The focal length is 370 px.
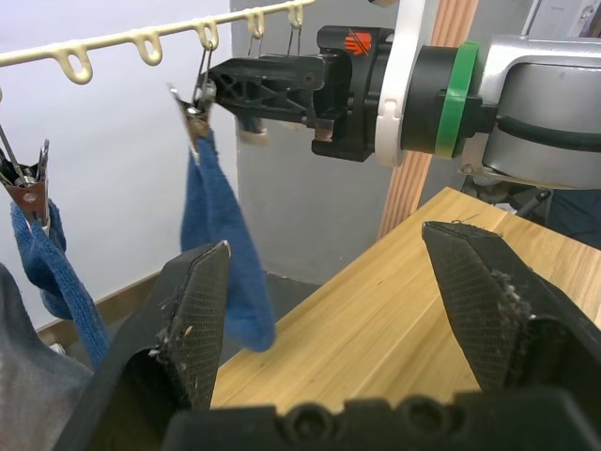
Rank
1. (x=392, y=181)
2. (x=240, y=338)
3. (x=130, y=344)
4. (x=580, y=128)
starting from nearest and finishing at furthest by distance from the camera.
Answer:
(x=130, y=344) → (x=580, y=128) → (x=240, y=338) → (x=392, y=181)

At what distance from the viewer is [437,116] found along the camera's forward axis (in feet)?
0.548

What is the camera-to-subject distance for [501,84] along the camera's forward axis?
0.153 m

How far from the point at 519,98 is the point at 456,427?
14.4 centimetres

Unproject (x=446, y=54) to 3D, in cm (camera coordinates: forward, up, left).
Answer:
(16.5, 7.4, -6.4)

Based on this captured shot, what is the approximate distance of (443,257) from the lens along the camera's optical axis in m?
0.096

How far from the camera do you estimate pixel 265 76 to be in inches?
6.95

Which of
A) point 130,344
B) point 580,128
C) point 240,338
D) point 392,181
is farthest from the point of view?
point 392,181

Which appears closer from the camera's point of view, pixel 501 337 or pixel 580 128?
pixel 501 337

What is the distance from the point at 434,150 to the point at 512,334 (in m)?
0.131

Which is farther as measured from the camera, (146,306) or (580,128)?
(580,128)

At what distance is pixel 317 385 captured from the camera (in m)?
0.317

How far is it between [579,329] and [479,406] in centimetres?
2.3

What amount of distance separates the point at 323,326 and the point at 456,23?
334 millimetres

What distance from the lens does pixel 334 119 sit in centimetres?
18.1

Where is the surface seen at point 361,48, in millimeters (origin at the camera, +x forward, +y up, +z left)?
(174, 81, -27)

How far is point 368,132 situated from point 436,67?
0.042 metres

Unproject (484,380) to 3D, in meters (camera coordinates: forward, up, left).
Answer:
(0.076, -0.033, -0.037)

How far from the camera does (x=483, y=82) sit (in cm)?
15.6

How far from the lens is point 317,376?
1.063ft

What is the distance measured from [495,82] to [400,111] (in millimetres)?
40

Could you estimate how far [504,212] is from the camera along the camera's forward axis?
0.526m

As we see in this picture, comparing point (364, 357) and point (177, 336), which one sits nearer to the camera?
point (177, 336)
